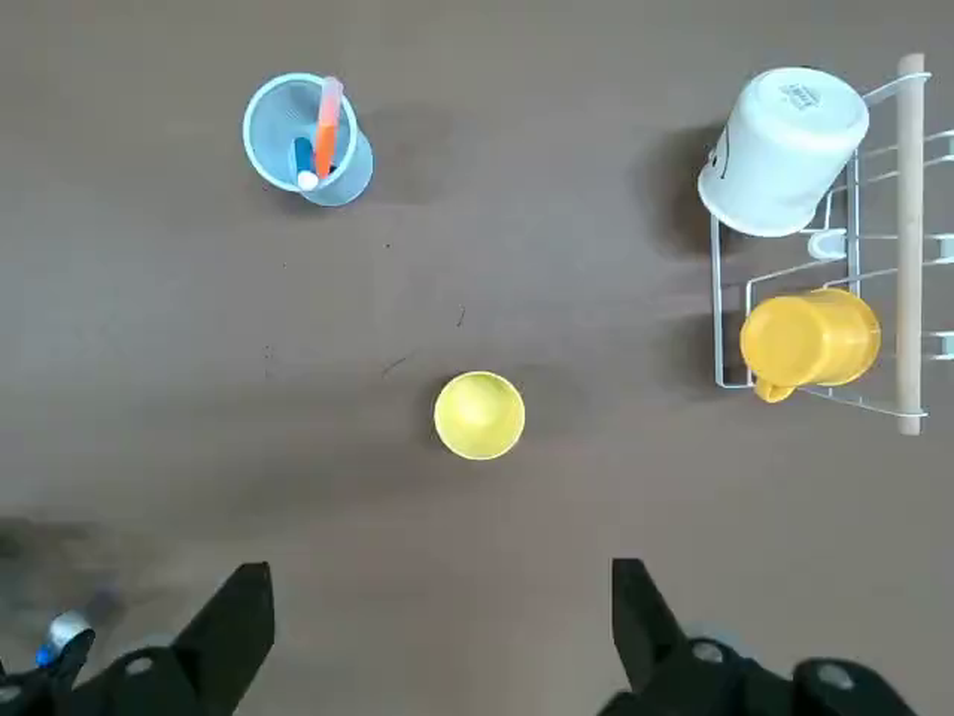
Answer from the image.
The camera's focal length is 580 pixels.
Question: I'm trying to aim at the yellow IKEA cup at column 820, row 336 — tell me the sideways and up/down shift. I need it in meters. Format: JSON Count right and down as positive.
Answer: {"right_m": 0.243, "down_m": -0.043}

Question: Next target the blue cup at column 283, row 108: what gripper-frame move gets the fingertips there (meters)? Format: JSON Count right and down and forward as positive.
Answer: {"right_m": -0.154, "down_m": -0.225, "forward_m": 0.348}

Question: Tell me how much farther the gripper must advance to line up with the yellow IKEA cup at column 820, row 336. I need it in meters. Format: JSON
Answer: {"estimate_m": 0.247}

